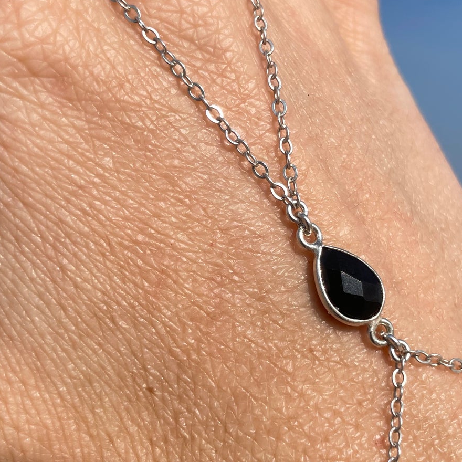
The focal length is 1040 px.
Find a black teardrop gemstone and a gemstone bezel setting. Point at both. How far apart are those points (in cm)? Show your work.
Black teardrop gemstone: pixel (347, 285), depth ≈ 14.2 cm
Gemstone bezel setting: pixel (327, 291), depth ≈ 14.1 cm
Difference in the image plane ≈ 0.3 cm
Depth difference = 14.2 − 14.1 = 0.1 cm
Total distance = √(difference in the image plane² + depth difference²) = √(0.3² + 0.1²) = 0.3 cm
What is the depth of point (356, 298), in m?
0.142
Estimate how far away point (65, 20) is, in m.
0.142
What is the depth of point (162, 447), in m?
0.137
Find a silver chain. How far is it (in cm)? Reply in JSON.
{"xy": [190, 85], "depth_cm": 14.6}
